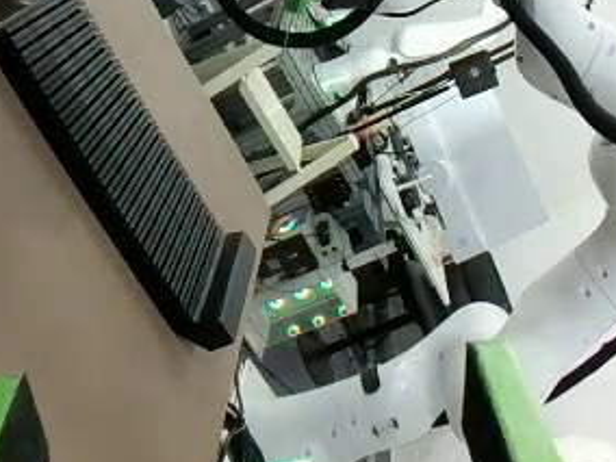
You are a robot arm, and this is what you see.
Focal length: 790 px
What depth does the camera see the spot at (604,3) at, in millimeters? roughly 4249 mm
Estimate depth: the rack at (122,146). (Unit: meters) roughly 0.734 m
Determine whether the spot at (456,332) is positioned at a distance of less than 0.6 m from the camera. no
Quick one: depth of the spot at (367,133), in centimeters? roughly 248.6 cm
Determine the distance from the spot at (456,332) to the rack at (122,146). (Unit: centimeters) roughly 53.2 cm
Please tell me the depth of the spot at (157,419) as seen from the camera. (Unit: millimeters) roughly 650 mm
